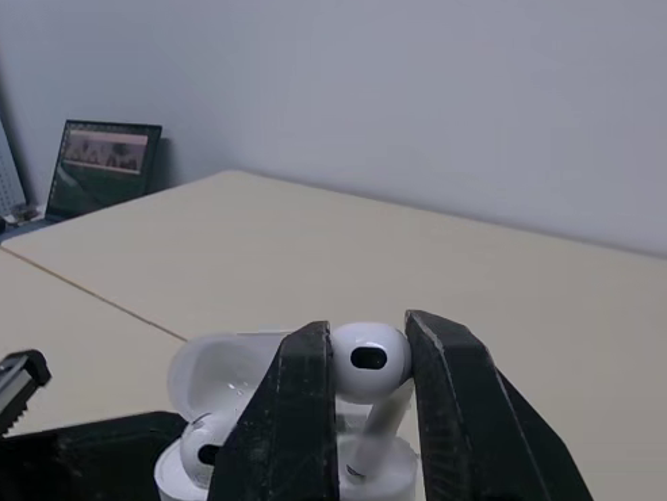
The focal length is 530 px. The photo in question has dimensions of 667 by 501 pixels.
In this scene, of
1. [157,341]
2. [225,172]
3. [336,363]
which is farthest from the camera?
[225,172]

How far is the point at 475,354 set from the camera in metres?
0.078

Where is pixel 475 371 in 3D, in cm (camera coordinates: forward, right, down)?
(7.4, 2.0, 1.7)

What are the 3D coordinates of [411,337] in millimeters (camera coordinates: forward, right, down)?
(95, 14, 16)

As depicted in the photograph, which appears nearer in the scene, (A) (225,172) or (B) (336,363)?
(B) (336,363)

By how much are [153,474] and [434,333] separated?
0.229ft

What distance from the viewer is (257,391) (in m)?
0.076

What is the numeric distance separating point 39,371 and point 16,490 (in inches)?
1.78

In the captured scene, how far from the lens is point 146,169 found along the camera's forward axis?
96.5 cm

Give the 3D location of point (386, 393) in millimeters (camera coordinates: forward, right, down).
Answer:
(92, 9, 25)

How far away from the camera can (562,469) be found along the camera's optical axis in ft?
0.201

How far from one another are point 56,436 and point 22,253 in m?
0.577

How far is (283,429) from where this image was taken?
65 mm

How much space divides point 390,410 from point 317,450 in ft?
0.118

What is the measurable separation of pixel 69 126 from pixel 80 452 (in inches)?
44.30

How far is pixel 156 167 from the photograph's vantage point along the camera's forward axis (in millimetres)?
1023

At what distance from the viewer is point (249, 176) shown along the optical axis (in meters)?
0.860

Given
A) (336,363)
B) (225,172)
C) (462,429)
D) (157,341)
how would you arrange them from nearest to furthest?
(462,429)
(336,363)
(157,341)
(225,172)

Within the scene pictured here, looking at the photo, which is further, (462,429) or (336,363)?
(336,363)

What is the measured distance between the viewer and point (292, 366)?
2.99 inches

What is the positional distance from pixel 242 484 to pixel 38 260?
24.46 inches

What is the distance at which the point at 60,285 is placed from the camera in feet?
1.755

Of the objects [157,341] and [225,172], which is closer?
[157,341]
